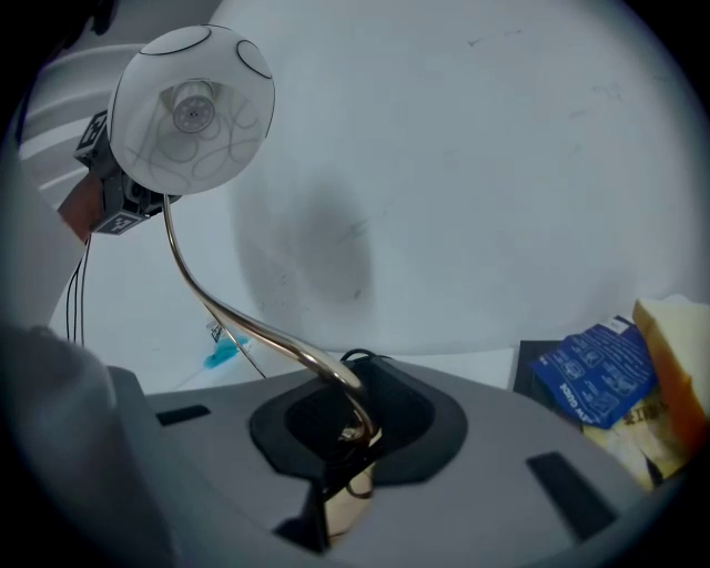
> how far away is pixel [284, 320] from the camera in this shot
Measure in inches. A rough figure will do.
15 in.
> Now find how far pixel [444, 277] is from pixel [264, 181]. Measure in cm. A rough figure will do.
31 cm.
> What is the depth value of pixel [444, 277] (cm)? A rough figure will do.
16 cm.
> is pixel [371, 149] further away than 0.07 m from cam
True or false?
True.
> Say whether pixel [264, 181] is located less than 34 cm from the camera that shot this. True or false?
True.
